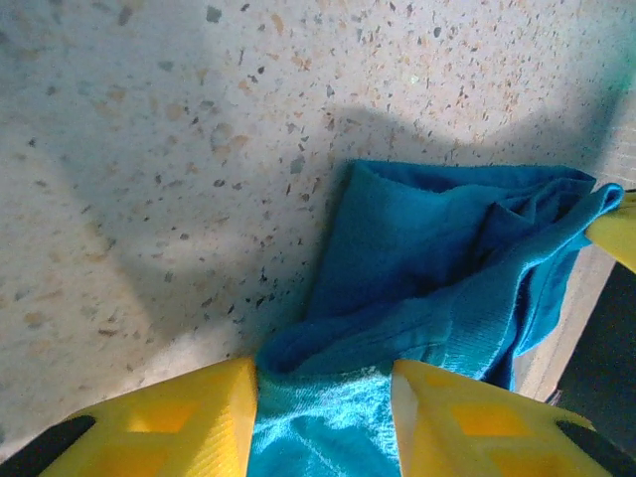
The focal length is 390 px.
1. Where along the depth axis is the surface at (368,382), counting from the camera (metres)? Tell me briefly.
The estimated depth of the surface at (368,382) from the camera is 0.097 metres.
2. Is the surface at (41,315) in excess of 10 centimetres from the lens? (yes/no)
no
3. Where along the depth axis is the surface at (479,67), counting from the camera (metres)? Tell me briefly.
The surface at (479,67) is at a depth of 0.139 metres.
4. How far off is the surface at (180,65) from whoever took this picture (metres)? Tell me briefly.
The surface at (180,65) lies at roughly 0.072 metres from the camera.
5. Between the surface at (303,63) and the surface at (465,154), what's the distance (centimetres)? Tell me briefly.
Straight-line distance, the surface at (303,63) to the surface at (465,154): 9.1 centimetres.
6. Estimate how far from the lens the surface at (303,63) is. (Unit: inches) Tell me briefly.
From the viewpoint of this photo, the surface at (303,63) is 3.5 inches away.
